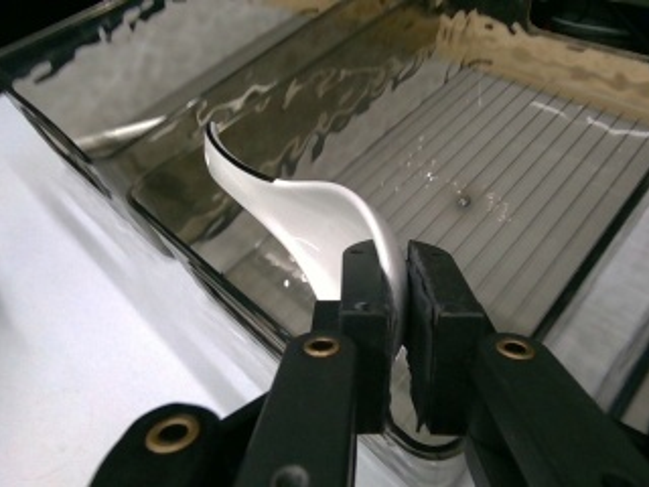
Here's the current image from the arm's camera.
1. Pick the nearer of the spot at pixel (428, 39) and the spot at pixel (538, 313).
spot at pixel (538, 313)
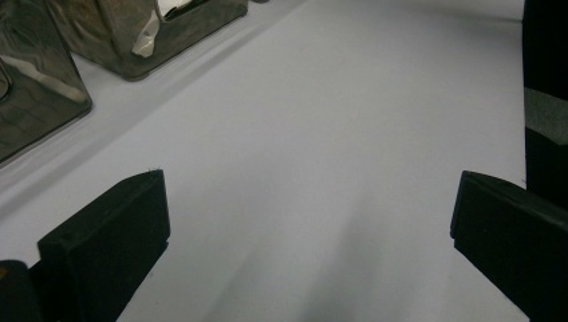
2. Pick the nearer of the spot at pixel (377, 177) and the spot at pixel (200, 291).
spot at pixel (200, 291)
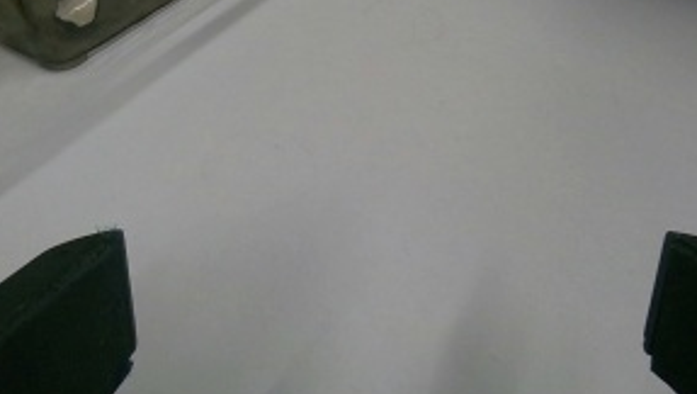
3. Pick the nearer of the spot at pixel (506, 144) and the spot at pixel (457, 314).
spot at pixel (457, 314)
